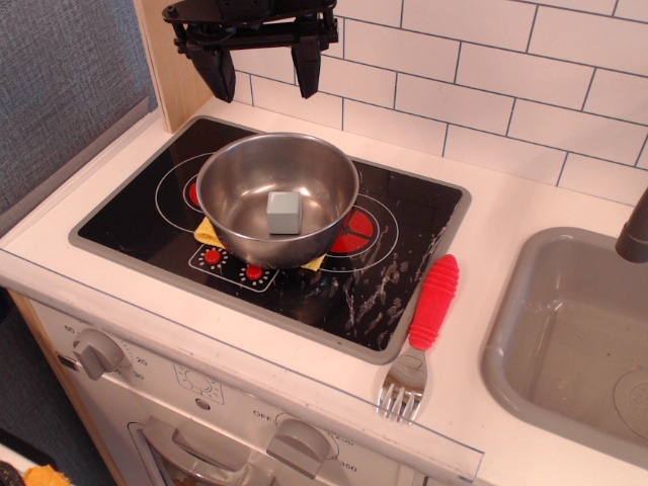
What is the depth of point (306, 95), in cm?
40.4
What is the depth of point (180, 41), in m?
0.38
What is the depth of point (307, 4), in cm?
35.3
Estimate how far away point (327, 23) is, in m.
0.36
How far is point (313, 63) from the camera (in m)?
0.38
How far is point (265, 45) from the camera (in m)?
0.38
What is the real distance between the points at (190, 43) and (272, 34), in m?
0.05
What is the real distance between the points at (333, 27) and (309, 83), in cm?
4.0
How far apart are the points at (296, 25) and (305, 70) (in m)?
0.03
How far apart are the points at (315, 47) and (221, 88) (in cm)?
7.3
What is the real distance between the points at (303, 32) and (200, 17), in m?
0.06
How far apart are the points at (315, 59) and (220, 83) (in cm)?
6.6
